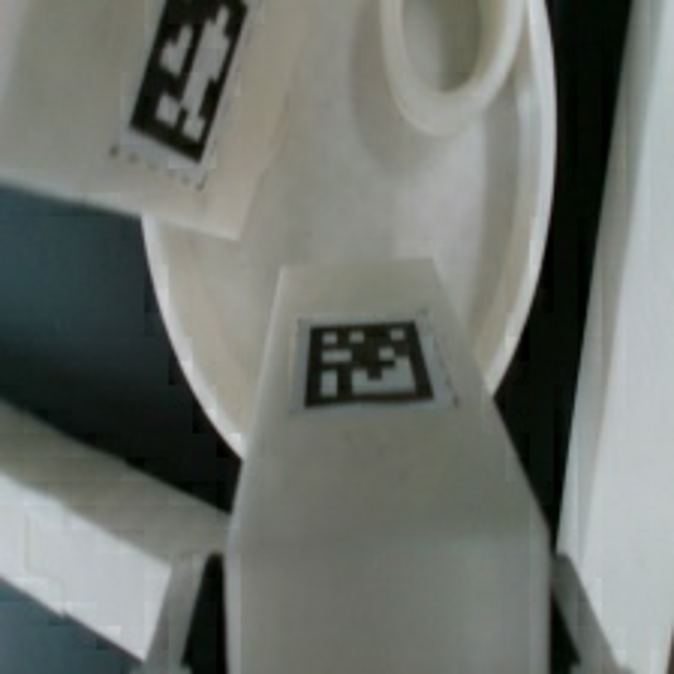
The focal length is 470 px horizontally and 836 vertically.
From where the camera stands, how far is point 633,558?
0.110 meters

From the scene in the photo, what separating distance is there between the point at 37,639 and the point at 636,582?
0.221m

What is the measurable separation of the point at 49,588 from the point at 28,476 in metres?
0.024

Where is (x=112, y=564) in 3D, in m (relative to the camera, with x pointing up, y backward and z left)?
(-0.042, -0.152, 0.073)

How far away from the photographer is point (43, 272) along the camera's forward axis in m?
0.188

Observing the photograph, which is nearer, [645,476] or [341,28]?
[645,476]

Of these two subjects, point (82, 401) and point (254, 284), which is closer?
point (254, 284)

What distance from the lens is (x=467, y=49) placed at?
137mm

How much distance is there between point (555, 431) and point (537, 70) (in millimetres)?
58

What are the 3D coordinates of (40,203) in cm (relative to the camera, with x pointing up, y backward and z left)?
(2.8, -18.6, 11.8)

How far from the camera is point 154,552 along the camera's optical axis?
0.148 m

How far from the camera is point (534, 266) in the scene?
5.13 inches

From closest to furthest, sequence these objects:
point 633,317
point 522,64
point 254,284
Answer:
point 633,317, point 522,64, point 254,284

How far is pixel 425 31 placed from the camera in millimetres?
141

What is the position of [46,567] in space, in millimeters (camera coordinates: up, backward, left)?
(-44, -160, 99)

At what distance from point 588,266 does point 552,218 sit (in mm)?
12

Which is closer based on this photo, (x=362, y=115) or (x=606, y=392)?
(x=606, y=392)

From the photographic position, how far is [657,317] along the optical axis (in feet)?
0.346

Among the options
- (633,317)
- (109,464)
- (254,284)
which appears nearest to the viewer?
(633,317)

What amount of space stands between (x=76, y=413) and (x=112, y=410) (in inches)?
0.68

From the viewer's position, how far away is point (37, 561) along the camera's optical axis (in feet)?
0.527

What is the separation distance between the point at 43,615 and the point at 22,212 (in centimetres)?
9.4

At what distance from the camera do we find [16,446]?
178mm
